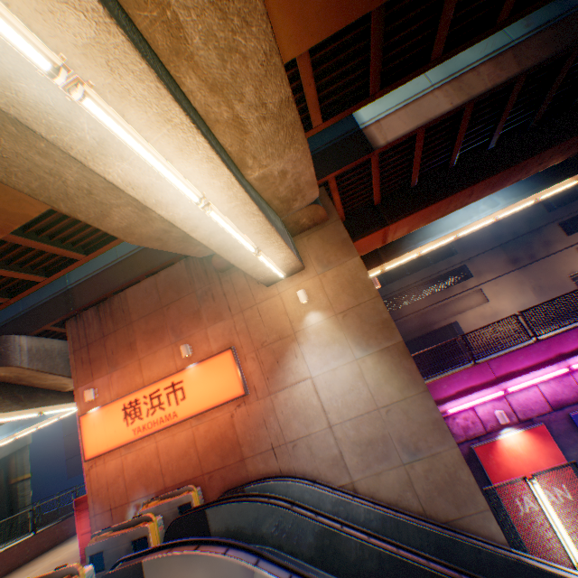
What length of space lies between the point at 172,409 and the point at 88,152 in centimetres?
878

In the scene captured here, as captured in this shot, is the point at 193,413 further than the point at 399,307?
No

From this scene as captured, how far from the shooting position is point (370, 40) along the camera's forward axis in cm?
658

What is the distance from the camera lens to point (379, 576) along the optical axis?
554 centimetres

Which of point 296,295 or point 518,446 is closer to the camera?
point 296,295

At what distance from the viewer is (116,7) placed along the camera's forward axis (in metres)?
2.89

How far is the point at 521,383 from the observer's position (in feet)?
35.7

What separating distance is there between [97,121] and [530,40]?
13.7 meters

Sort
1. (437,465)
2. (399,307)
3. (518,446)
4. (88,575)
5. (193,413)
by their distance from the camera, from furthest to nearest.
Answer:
(399,307) → (518,446) → (193,413) → (437,465) → (88,575)

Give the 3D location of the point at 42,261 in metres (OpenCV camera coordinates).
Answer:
(-8.32, -0.93, 9.77)

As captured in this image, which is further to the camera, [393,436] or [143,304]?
[143,304]

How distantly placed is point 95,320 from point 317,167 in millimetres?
10957

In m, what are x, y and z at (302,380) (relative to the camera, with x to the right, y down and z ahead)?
(0.44, 2.91, 9.18)

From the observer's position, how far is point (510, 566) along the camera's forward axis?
650cm

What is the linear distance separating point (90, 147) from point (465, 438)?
1411 cm

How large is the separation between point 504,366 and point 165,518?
1305 cm

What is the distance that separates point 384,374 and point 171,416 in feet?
23.8

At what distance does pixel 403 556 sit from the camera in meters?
5.51

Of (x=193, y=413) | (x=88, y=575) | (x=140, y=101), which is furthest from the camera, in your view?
(x=193, y=413)

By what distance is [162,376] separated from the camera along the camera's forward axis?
34.8 feet

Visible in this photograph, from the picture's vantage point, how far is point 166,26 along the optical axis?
130 inches

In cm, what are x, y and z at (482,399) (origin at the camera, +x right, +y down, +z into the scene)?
(738, 422, 1102)

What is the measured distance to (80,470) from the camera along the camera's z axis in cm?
3872
